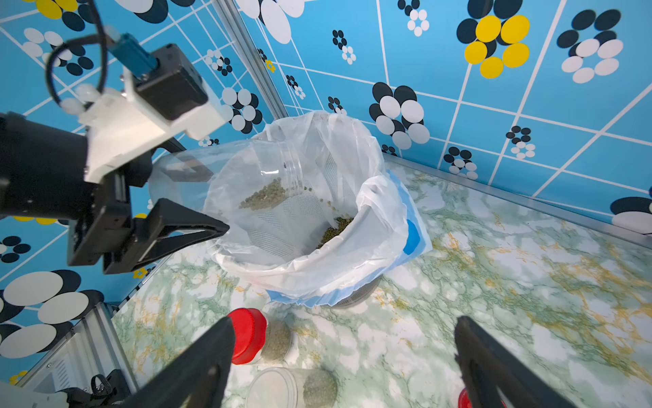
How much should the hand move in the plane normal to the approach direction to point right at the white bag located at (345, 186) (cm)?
0.9 cm right, 7.0 cm down

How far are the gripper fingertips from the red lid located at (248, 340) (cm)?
about 34.2 cm

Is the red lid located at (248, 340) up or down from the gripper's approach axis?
down

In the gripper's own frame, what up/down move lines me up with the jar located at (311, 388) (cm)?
31.6 cm down

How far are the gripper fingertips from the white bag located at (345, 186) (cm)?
about 31.1 cm

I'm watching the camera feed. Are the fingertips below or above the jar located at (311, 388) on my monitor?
above

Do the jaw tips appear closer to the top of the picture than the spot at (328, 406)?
yes

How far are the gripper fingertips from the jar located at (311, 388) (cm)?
about 34.5 cm

